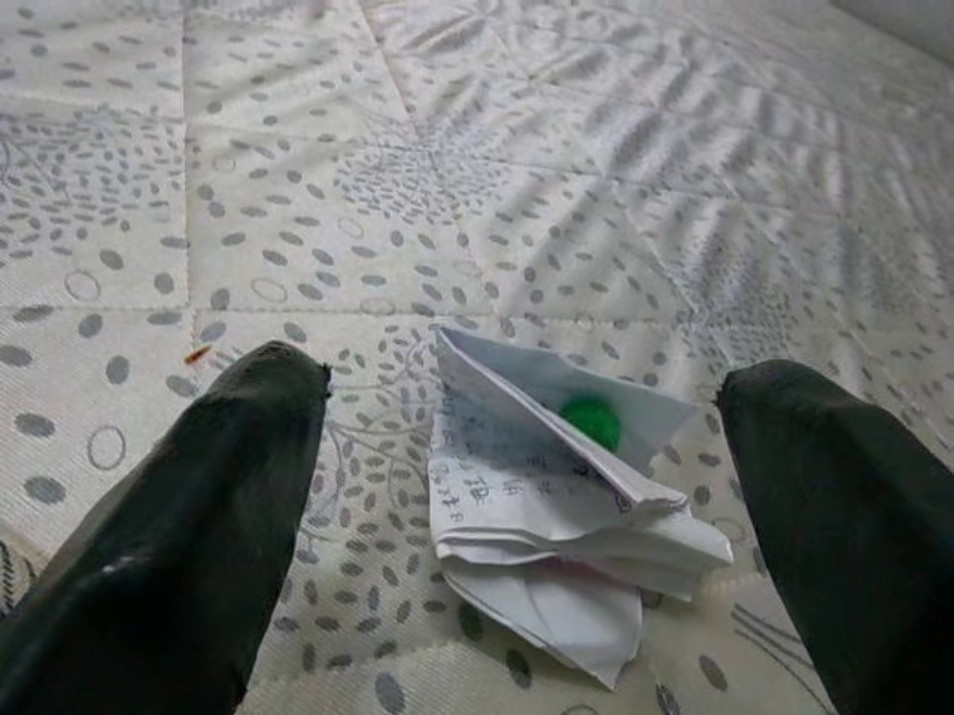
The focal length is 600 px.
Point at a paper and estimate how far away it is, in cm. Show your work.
Location: (552, 525)
Edges: (429, 462), (710, 568)
Size in pixels = √((710 − 429)² + (568 − 462)²) = 300 px
Actual size ≈ 7.8 cm
Depth = focal length × actual size / size in pixels = 600 × 7.8 / 300 = 15.6 cm
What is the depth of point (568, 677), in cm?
14.1
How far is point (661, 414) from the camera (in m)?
0.169
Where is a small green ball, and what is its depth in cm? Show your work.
Location: (591, 416)
Edges: (571, 401), (619, 436)
Size in pixels = √((619 − 571)² + (436 − 401)²) = 59 px
Actual size ≈ 1.7 cm
Depth = focal length × actual size / size in pixels = 600 × 1.7 / 59 = 17.3 cm
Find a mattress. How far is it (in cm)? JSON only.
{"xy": [674, 192], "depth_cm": 33.0}
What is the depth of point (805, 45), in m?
0.739
